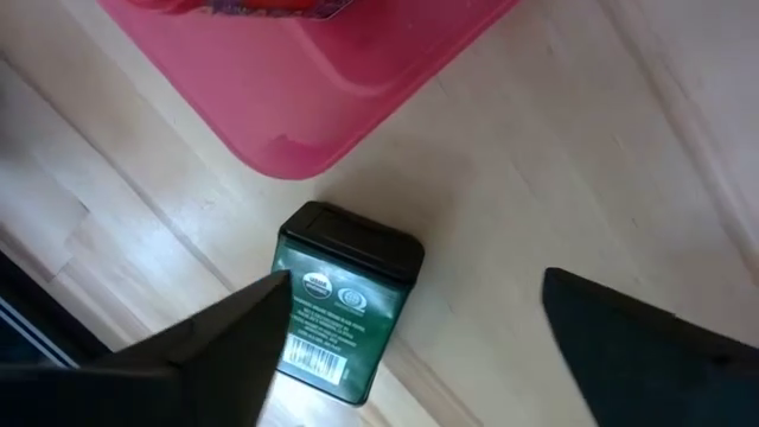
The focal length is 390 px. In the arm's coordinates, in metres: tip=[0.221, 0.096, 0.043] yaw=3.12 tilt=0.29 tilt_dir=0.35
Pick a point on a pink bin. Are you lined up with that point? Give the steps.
Pink bin: at (357, 71)
Spot straight below the gripper: (444, 204)
Error right in the image: about -0.035 m
Error up in the image: about 0.051 m
Image right, in the arm's axes = (cos(yaw), sin(yaw)) = (cos(3.12), sin(3.12)) = (-1.000, 0.022)
Image up, in the arm's axes = (-sin(yaw), cos(yaw)) = (-0.022, -1.000)
Move = error right * image right + error up * image up = -0.035 * (-1.000, 0.022) + 0.051 * (-0.022, -1.000) = (0.034, -0.052) m
Goal = tip + move = (0.221, 0.096) + (0.034, -0.052) = (0.255, 0.044) m
Length of the move = sqrt(0.034^2 + (-0.052)^2) = 0.062 m
Lined up (within 0.02 m)? 0.062 >= 0.02, so no
